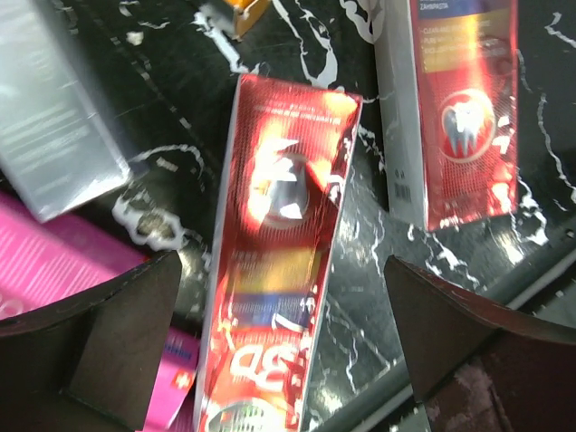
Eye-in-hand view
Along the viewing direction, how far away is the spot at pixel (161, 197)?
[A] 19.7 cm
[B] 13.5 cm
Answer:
[A]
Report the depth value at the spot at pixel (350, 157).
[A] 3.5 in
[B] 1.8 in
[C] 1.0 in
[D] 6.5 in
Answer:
[D]
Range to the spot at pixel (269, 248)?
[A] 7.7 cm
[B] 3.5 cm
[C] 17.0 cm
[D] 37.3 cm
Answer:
[C]
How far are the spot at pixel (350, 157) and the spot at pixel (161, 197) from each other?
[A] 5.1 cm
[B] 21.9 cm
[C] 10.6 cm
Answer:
[C]
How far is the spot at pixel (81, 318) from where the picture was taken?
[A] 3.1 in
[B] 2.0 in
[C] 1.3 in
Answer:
[A]
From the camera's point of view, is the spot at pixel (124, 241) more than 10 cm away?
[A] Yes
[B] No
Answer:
[A]
